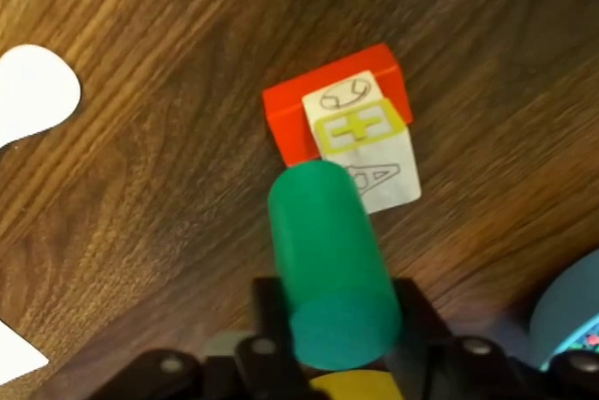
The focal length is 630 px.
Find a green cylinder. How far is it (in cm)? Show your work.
Location: (332, 255)
Edge pixels: (278, 276), (380, 254)
Span in pixels = sqrt((380 - 278)^2 + (276 - 254)^2) = 104 px
Actual span: about 2.7 cm
Depth = focal length * actual span / span in pixels = 630 * 2.7 / 104 = 16.4 cm
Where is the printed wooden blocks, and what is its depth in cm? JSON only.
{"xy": [367, 144], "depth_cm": 21.9}
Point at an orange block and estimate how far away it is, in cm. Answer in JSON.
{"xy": [289, 117], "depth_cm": 27.7}
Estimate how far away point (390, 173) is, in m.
0.227
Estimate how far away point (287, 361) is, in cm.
12.2
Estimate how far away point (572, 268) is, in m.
0.367
